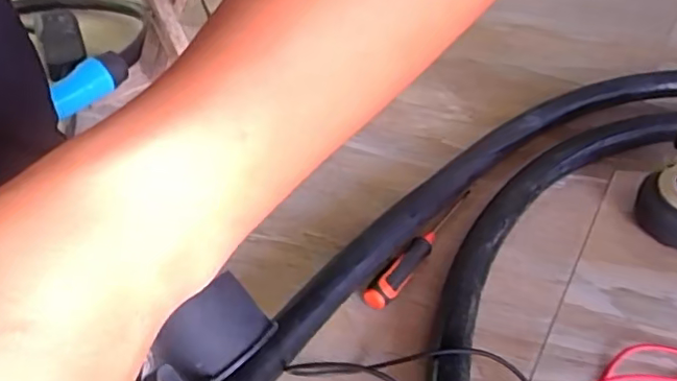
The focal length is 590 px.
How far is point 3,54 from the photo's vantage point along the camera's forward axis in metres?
0.232

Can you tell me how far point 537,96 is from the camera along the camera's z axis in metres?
0.873

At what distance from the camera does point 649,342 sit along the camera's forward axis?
18.50 inches

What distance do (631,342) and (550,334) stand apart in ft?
0.202

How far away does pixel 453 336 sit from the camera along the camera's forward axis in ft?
1.419

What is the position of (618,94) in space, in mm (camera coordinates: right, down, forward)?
(322, -110, 712)

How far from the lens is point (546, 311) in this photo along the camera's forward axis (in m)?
0.500

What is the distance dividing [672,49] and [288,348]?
2.412ft

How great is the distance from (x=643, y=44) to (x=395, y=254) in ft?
1.977

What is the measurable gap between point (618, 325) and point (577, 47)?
0.567 m

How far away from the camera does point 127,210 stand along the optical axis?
5.60 inches

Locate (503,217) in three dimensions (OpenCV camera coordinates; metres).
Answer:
(0.147, 0.026, 0.544)

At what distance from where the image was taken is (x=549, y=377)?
0.447 metres

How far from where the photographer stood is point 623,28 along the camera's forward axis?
3.113 feet

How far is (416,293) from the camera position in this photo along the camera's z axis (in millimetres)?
506

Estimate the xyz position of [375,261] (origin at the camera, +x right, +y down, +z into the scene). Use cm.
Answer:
(2.9, 6.0, 49.0)
